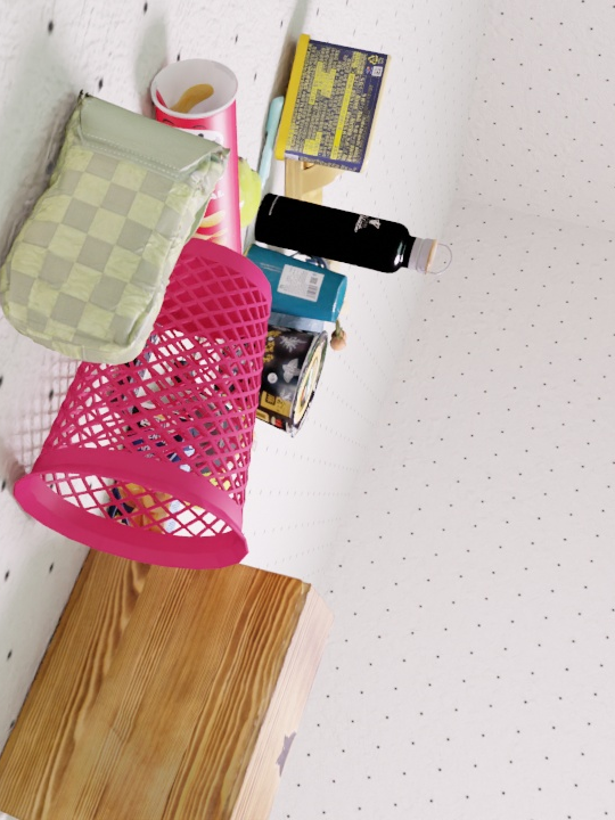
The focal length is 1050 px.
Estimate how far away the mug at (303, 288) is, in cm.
125.3
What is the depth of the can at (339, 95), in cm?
118.6
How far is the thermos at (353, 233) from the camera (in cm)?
124.2
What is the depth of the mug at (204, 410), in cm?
109.1
